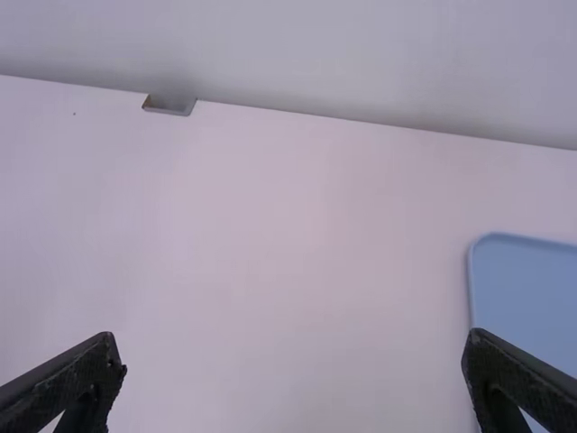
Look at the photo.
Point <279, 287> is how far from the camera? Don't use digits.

Thirteen inches

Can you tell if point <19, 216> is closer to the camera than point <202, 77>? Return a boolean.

True

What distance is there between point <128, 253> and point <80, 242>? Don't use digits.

Two inches

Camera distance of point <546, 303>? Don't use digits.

Thirteen inches

